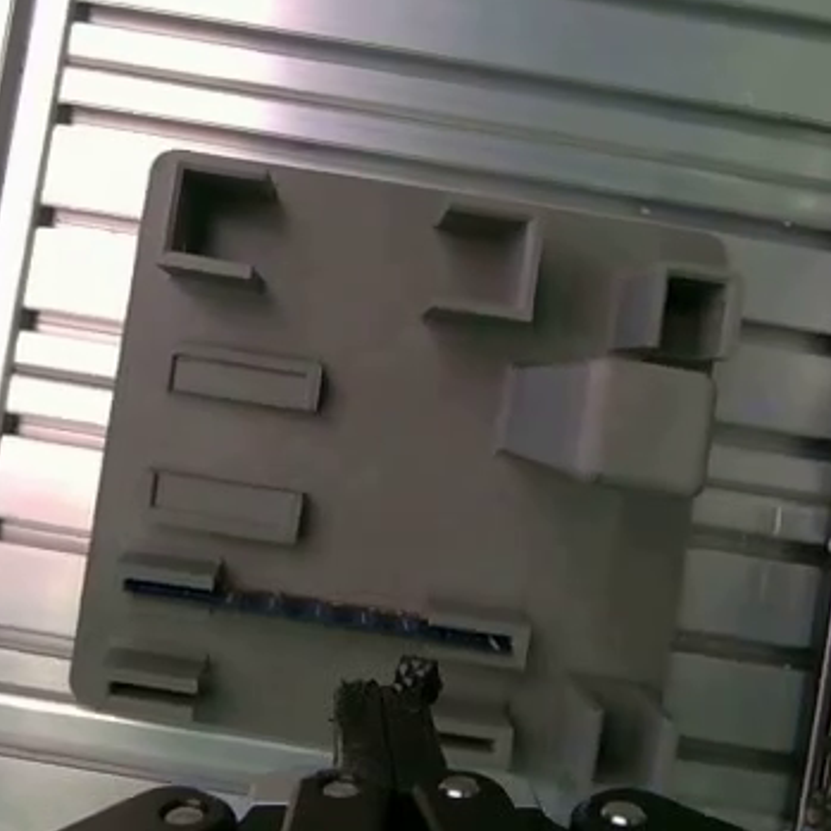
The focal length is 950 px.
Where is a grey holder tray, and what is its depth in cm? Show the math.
Location: (410, 429)
Edges: (111, 427), (690, 517)
Size in the image = √((690 − 111)² + (517 − 427)²) = 586 px
Real size ≈ 21.7 cm
Depth = focal length × real size ÷ size in the image = 950 × 21.7 ÷ 586 = 35.2 cm
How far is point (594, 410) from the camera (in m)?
0.21
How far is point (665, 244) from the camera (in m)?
0.35
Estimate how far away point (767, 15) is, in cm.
35.9
